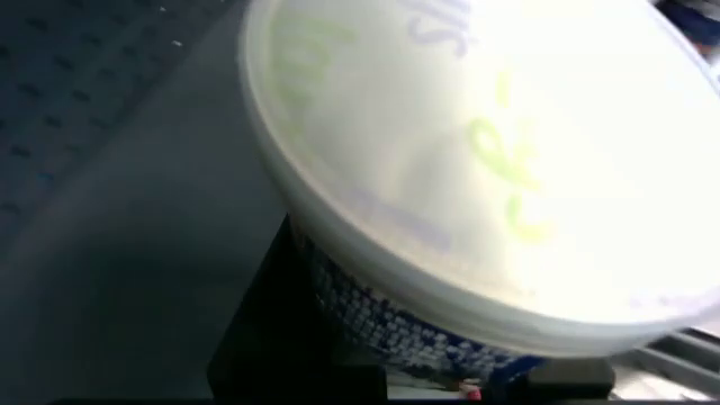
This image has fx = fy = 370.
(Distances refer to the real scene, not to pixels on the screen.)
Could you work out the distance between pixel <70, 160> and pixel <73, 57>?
0.064 m
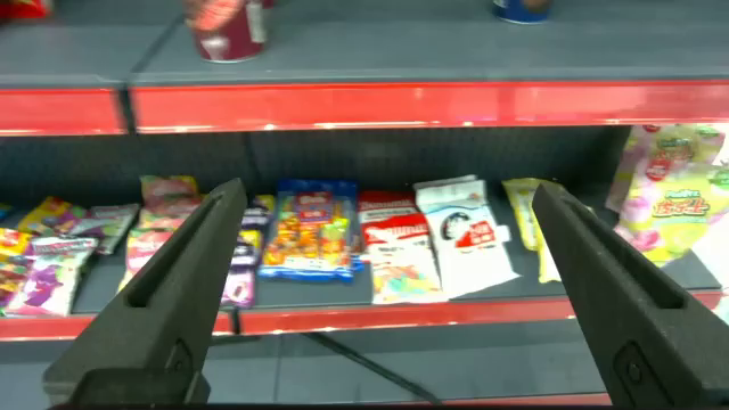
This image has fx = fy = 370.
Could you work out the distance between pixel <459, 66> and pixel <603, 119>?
0.144 m
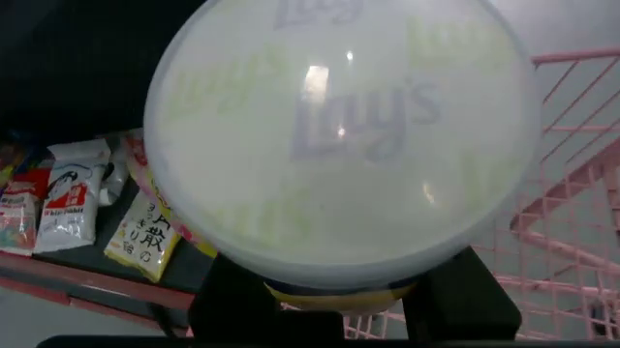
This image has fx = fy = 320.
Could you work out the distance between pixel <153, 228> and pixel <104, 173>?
0.183 m
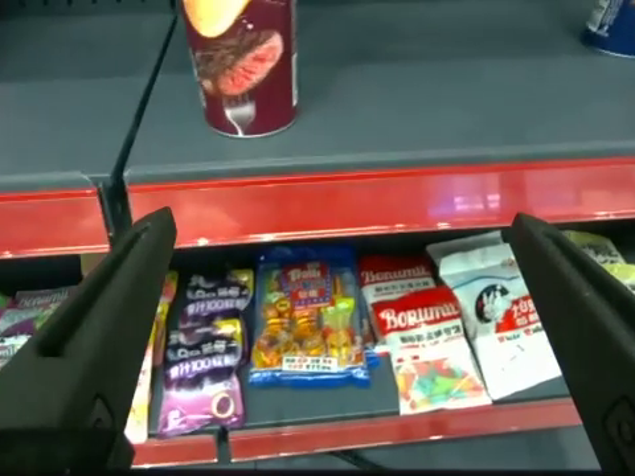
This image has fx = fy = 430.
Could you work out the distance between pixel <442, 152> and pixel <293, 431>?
0.422 m
